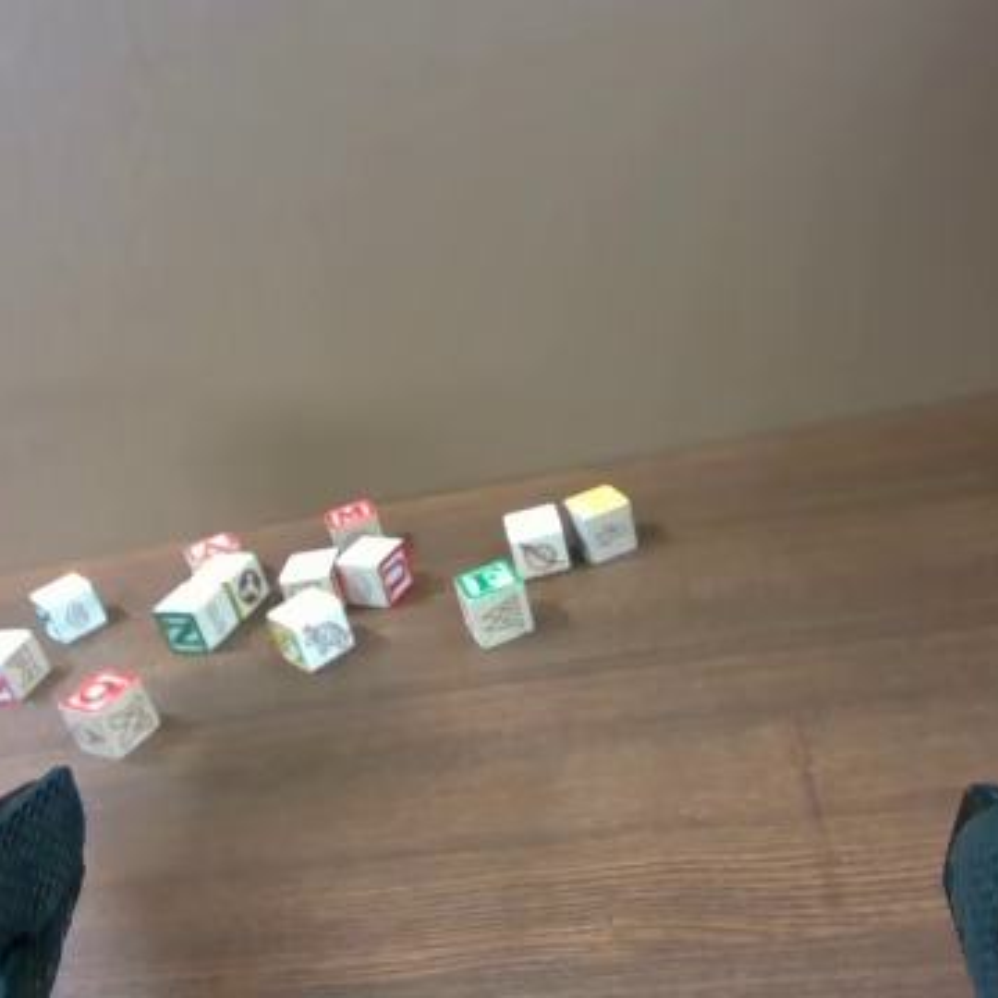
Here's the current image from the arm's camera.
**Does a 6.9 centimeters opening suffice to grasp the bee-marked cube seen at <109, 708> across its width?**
Yes

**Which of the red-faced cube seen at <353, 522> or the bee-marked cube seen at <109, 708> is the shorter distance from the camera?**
Going with the bee-marked cube.

